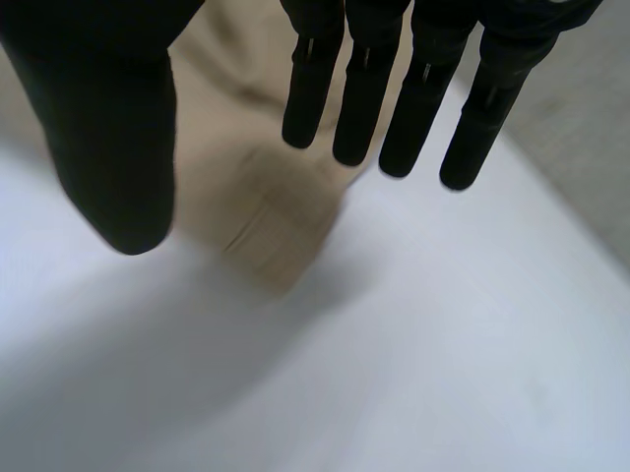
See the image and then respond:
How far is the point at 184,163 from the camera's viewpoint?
227mm

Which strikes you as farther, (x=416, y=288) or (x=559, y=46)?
(x=559, y=46)

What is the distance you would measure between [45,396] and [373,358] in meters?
0.159

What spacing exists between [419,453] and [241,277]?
135mm

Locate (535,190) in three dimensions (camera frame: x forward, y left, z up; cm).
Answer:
(53.7, -31.2, 5.9)

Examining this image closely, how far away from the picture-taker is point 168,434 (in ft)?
0.509

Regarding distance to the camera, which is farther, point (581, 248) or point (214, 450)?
point (581, 248)

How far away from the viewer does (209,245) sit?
0.684 ft

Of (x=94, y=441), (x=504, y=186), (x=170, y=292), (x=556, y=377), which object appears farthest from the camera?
(x=504, y=186)

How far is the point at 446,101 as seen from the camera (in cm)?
53.2

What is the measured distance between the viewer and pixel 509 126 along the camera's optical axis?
1.979ft

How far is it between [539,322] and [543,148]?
13.72 inches

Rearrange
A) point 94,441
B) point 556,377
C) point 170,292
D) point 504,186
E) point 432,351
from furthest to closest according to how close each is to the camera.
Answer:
1. point 504,186
2. point 556,377
3. point 432,351
4. point 170,292
5. point 94,441

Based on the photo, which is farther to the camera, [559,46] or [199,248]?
[559,46]

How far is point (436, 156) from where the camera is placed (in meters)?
0.415

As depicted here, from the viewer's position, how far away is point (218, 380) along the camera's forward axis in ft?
0.576

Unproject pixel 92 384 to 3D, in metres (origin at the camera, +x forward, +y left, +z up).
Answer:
(0.152, 0.087, -0.060)

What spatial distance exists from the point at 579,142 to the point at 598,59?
10.8 centimetres

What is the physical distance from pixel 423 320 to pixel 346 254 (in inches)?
2.75

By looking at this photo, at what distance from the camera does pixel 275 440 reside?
173 millimetres

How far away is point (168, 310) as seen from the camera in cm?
18.1

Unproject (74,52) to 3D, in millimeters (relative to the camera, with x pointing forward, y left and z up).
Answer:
(61, 38, 29)

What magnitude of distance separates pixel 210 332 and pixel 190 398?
3.1 centimetres
